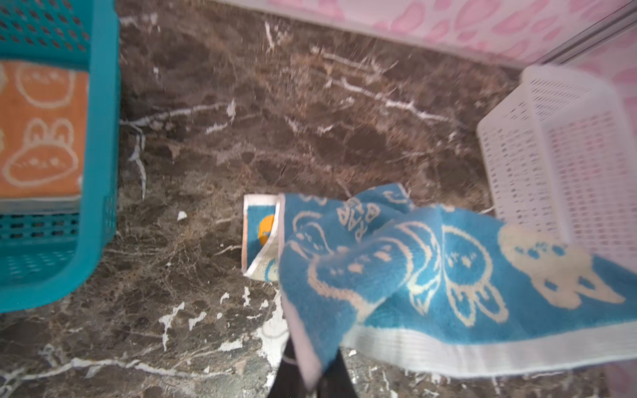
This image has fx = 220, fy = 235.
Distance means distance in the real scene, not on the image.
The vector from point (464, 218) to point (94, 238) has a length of 0.257 m.
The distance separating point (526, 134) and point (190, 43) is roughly 0.494 m.
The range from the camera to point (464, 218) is 0.162 m.
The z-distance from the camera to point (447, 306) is 0.128 m.
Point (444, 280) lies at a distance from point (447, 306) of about 0.017 m.
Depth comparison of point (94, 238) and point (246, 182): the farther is point (246, 182).
